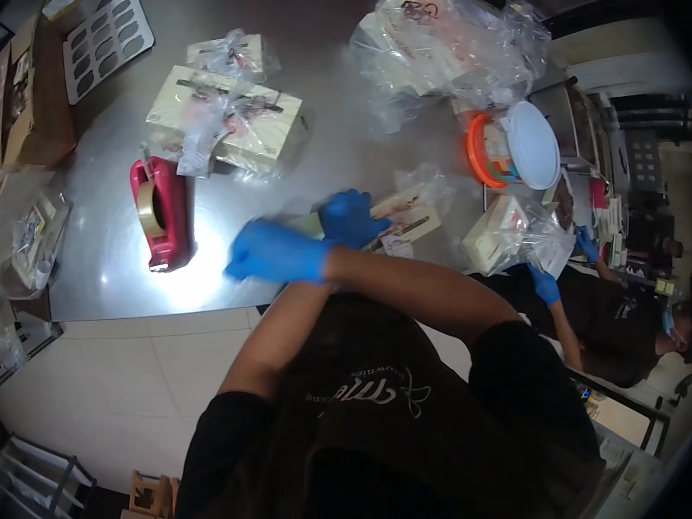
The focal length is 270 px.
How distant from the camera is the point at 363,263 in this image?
278mm

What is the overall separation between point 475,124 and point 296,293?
650 millimetres

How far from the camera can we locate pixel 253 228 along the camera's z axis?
29.5 centimetres

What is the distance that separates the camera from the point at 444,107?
587mm

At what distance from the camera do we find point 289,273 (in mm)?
285

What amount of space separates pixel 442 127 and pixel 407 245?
35.6 centimetres

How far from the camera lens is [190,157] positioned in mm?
320

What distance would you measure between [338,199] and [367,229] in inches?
3.08

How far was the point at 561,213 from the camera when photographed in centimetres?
78.0

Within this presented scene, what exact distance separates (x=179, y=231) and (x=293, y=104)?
11.57 inches

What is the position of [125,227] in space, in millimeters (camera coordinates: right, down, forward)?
(-448, -64, 399)

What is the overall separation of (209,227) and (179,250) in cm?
7.6

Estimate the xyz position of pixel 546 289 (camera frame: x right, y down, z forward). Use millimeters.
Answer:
(693, 102, 716)

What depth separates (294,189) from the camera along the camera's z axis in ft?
1.66

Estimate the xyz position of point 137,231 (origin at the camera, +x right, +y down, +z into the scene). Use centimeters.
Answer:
(-41.8, -5.7, 41.2)

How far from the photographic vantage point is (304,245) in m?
0.28

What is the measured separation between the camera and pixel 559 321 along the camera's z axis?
2.142 feet

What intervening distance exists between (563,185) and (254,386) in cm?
128.0
